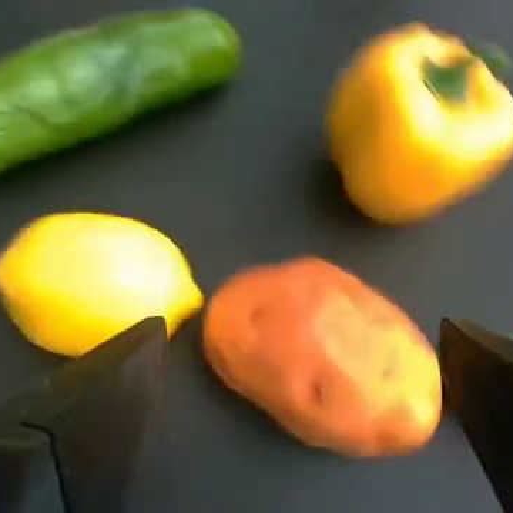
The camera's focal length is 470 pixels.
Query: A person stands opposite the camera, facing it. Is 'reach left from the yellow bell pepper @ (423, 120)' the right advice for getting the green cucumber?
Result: no
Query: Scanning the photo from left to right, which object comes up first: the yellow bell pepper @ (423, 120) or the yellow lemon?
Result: the yellow lemon
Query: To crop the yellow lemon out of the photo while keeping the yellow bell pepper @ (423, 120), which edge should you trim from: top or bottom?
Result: bottom
